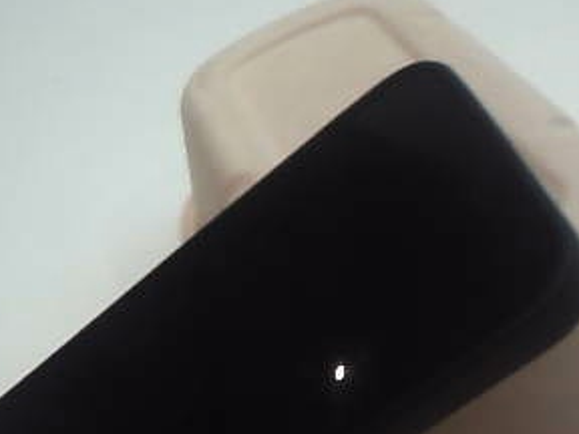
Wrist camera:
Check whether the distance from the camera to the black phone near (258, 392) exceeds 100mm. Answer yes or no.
Yes
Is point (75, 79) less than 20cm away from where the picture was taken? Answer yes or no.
No
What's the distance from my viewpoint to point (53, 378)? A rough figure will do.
Roughly 22cm.
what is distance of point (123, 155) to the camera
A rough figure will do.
37cm or so.
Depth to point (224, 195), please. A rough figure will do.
Looks like 24cm.
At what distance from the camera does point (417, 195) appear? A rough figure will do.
18cm.
